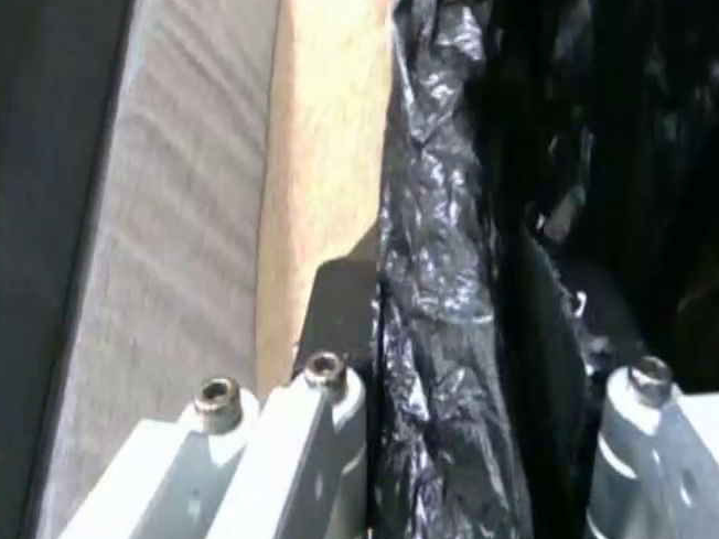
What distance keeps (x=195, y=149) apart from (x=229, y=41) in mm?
137

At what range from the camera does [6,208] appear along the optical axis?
0.353 m

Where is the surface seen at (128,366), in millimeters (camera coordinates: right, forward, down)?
(-165, 401, 52)

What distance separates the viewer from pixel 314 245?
55.9 cm

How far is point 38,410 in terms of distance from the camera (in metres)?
0.337

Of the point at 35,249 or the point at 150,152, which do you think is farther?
the point at 150,152

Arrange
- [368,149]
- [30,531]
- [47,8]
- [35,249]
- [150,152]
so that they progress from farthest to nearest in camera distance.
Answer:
1. [368,149]
2. [150,152]
3. [47,8]
4. [35,249]
5. [30,531]

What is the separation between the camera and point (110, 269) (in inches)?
16.08

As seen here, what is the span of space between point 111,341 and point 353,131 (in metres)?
0.287

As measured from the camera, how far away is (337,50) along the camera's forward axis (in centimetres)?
63.2

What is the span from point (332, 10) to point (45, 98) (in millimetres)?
359

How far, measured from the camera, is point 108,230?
1.359 ft

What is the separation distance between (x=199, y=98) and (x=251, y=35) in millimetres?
140

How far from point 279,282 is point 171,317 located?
139mm

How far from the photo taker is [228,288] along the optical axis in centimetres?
52.1

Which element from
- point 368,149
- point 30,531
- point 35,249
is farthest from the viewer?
point 368,149

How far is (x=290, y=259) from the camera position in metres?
0.572

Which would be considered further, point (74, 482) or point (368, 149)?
point (368, 149)

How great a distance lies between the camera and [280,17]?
2.363 feet

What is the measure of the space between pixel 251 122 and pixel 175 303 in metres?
0.221

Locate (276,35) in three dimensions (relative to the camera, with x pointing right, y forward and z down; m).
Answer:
(-0.106, 0.704, -0.228)

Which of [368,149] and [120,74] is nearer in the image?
[120,74]

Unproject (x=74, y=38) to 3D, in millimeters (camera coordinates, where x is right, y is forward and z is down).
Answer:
(-219, 432, -135)
